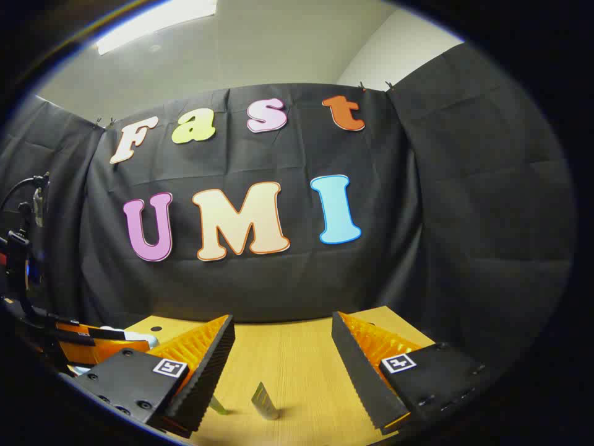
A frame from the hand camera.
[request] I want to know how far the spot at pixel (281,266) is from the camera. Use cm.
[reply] Its depth is about 73.3cm.
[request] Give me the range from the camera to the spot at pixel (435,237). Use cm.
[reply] The depth is 72.9cm.
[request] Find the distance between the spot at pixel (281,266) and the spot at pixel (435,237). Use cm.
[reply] roughly 69.3cm
